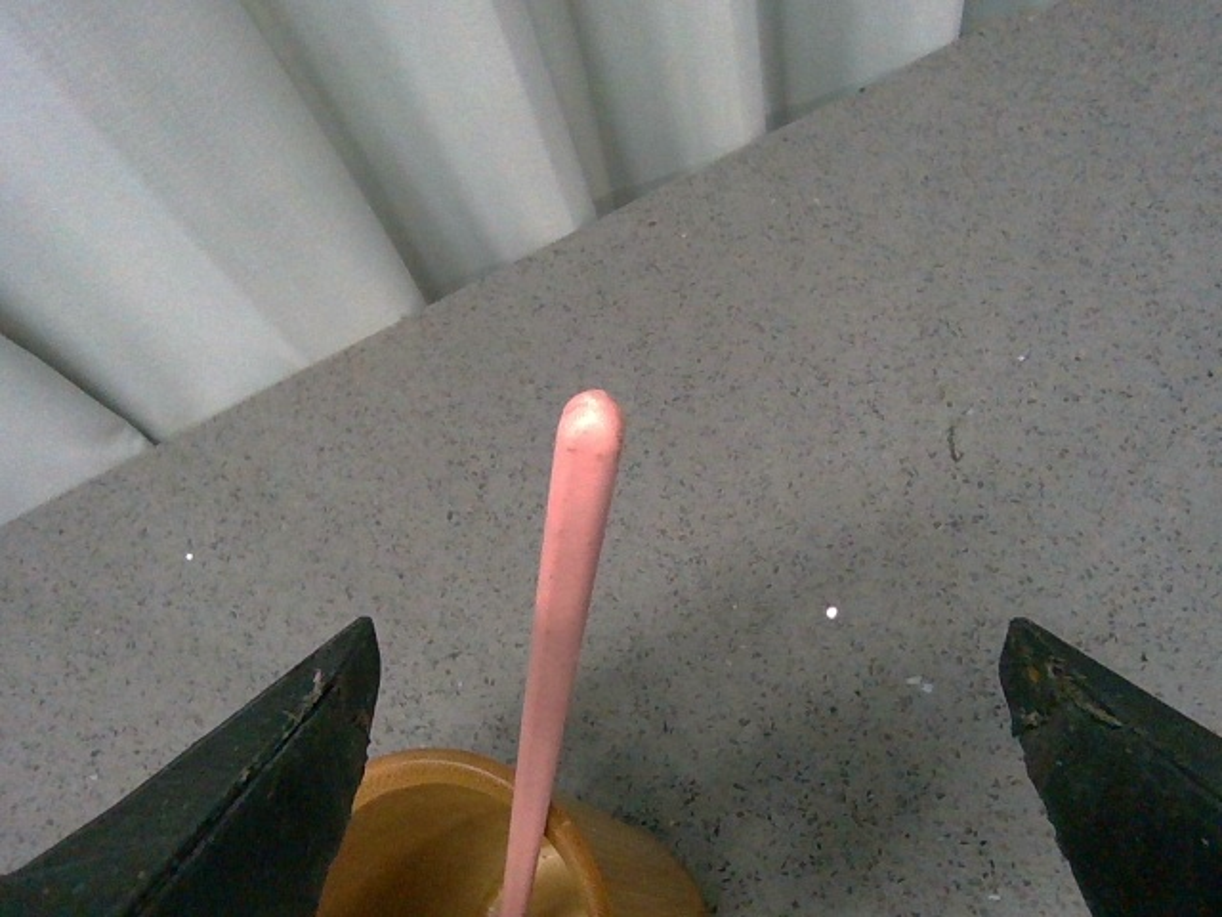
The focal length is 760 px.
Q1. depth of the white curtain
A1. 32.7 centimetres

